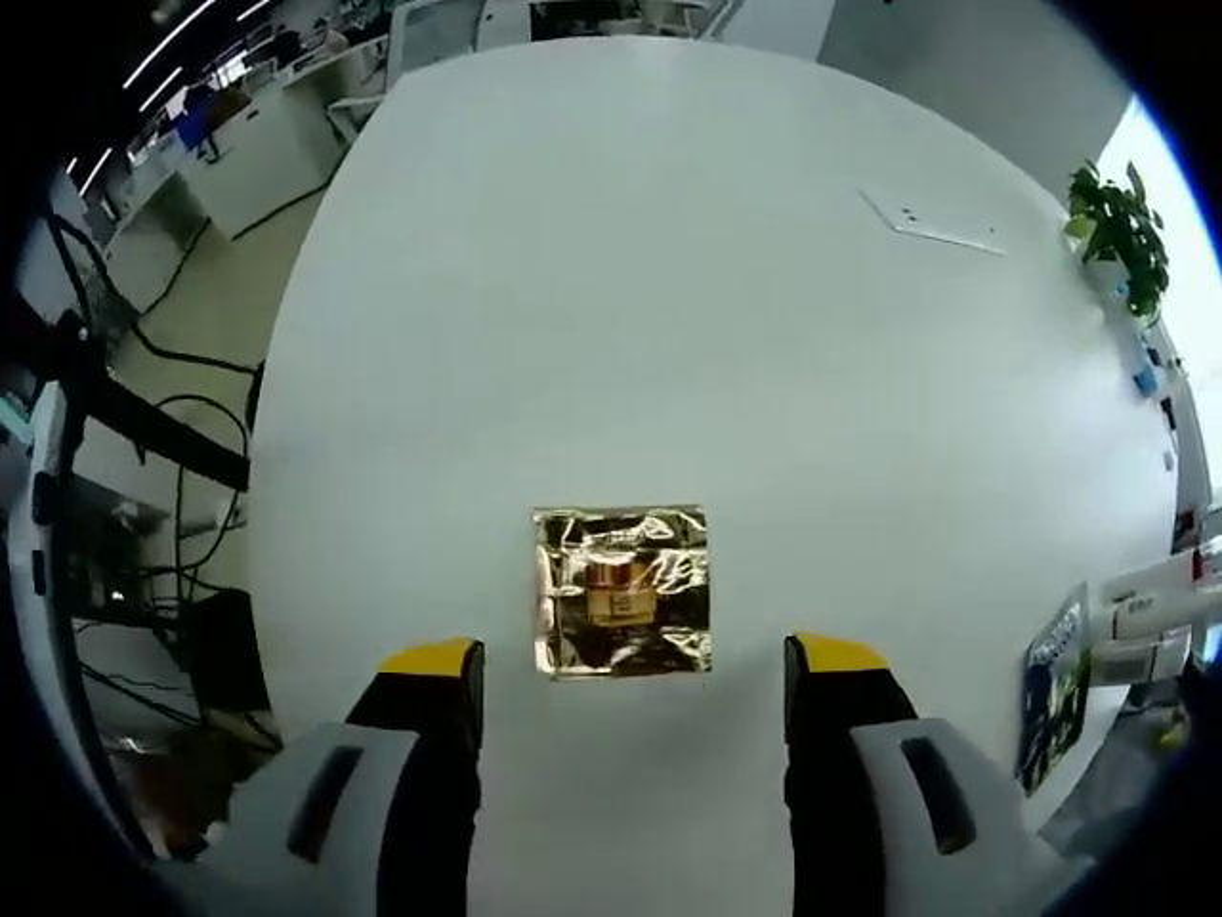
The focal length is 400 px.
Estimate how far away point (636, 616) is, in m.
0.14
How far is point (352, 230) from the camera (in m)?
0.21
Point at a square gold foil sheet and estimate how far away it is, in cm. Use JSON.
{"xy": [621, 612], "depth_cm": 13.8}
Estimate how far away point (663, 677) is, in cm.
13.1
